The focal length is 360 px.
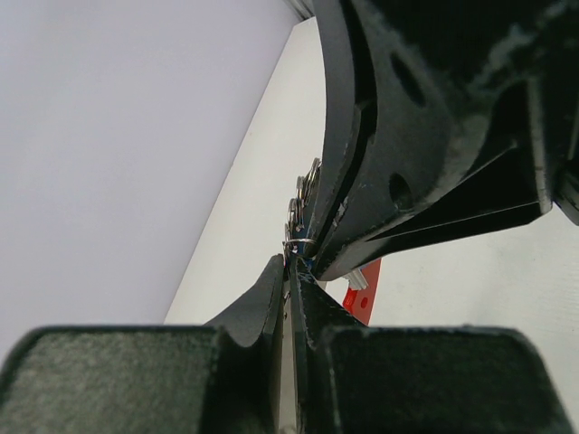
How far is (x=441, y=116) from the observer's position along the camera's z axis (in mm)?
49

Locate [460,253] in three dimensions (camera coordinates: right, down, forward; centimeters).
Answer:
(18.2, 3.3, 38.0)

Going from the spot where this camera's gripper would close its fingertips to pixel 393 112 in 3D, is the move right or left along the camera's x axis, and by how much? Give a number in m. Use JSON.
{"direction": "right", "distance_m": 0.020}

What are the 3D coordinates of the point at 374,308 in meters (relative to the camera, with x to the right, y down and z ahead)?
(0.098, 0.102, 0.420)

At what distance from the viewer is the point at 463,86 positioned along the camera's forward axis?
0.04 metres

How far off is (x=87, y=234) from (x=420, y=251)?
20.86 inches

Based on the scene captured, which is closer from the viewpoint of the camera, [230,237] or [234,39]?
[230,237]

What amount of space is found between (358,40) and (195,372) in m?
0.07

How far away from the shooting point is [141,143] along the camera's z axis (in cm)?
64.3

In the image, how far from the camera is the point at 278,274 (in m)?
0.12

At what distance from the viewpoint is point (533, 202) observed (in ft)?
0.30

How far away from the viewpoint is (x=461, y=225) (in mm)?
115

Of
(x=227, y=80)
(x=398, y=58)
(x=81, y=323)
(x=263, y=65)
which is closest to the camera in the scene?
(x=398, y=58)

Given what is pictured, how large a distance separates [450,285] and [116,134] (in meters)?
0.57

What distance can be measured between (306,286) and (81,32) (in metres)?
0.66

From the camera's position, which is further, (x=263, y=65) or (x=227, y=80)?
(x=263, y=65)

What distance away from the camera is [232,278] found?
61.8 centimetres

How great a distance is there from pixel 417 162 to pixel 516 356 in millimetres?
38

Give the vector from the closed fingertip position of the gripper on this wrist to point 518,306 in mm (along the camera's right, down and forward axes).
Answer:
(212, 60, 175)

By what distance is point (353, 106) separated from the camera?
8.0 cm

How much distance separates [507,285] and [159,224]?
58.0 centimetres

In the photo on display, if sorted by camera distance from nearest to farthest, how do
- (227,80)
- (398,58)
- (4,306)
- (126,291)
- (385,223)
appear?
(398,58) < (385,223) < (4,306) < (126,291) < (227,80)

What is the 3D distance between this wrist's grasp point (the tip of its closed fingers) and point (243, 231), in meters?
0.51

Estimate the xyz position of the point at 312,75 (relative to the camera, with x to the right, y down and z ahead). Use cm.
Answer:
(4.2, -29.8, 71.7)

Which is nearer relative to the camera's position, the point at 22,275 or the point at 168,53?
the point at 22,275

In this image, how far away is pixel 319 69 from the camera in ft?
2.32

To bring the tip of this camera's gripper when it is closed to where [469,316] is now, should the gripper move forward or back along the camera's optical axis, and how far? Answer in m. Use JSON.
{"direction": "forward", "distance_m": 0.199}
